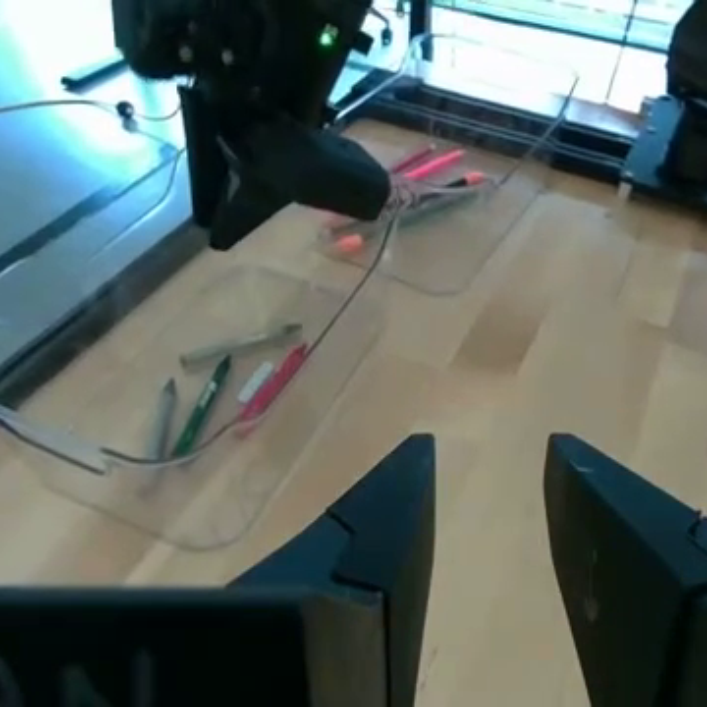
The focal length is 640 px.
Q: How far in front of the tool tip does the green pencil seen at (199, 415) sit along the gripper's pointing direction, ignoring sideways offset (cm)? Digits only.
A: 29.0
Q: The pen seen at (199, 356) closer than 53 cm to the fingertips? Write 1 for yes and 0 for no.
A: 1
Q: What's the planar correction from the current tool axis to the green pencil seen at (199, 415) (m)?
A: 0.168 left and 0.124 down
